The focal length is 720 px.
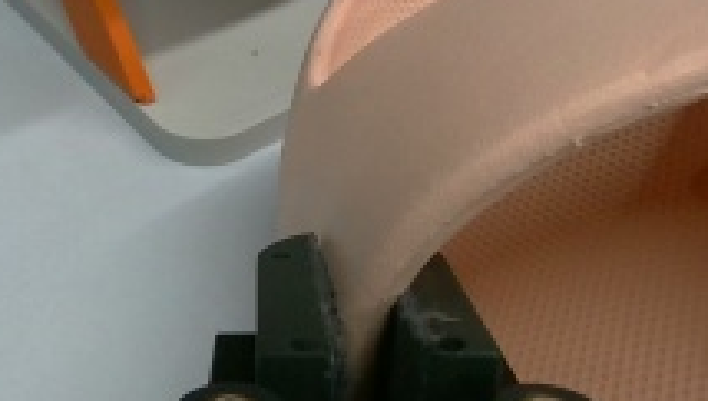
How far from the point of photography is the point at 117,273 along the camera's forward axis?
0.676 ft

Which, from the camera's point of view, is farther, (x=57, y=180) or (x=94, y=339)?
(x=57, y=180)

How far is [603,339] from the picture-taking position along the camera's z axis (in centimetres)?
18.3

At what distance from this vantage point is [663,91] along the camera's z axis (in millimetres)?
83

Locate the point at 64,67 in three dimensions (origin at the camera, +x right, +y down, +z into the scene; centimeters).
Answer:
(-11.1, -5.1, 26.9)

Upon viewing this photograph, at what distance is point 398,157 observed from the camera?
0.309 feet

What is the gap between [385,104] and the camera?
10.3 centimetres

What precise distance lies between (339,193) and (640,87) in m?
0.042

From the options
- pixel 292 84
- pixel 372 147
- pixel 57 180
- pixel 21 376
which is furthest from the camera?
pixel 292 84

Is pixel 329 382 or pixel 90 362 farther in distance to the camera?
pixel 90 362

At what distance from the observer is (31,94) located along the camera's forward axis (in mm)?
256

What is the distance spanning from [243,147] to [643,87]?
0.571ft

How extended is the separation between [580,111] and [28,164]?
0.657ft

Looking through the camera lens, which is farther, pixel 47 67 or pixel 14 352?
pixel 47 67

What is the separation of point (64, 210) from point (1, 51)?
9.2 centimetres

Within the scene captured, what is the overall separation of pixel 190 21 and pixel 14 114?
7.8 cm

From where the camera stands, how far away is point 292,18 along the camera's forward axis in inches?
11.56

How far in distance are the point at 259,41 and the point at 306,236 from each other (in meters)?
0.188

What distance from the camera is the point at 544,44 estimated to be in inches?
3.63

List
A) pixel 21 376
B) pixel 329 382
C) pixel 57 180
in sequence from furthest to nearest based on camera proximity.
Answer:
pixel 57 180 → pixel 21 376 → pixel 329 382

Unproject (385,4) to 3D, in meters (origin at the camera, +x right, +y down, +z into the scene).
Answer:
(0.007, -0.045, 0.171)

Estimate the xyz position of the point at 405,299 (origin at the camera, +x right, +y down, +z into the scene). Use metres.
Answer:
(0.006, 0.012, 0.086)

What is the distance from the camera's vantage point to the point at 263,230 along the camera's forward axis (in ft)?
0.737
